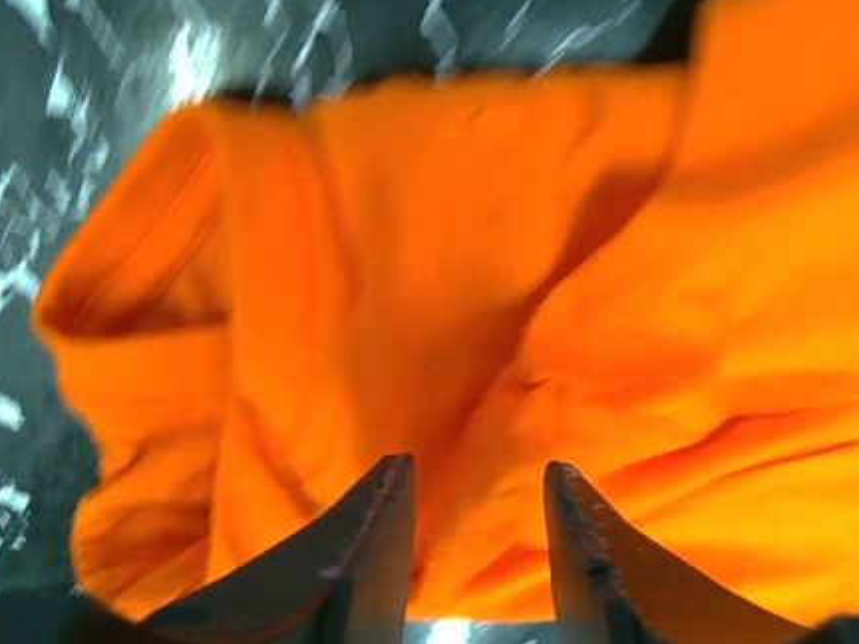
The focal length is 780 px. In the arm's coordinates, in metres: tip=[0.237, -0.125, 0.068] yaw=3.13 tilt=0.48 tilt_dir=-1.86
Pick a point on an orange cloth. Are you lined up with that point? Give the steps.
Orange cloth: pixel (790, 285)
Spot straight below the gripper: (467, 431)
Gap right in the image ≈ 0.073 m
Gap up in the image ≈ 0.029 m
Image right, in the arm's axes = (cos(yaw), sin(yaw)) = (cos(3.13), sin(3.13)) = (-1.000, 0.012)
Image up, in the arm's axes = (-sin(yaw), cos(yaw)) = (-0.012, -1.000)
Move = gap right × image right + gap up × image up = 0.073 × (-1.000, 0.012) + 0.029 × (-0.012, -1.000) = (-0.073, -0.028) m
Goal = tip + move = (0.237, -0.125) + (-0.073, -0.028) = (0.164, -0.153) m
Distance to move = √((-0.073)² + (-0.028)²) = 0.078 m
Lined up (within 0.02 m)? 0.078 ≥ 0.02, so no
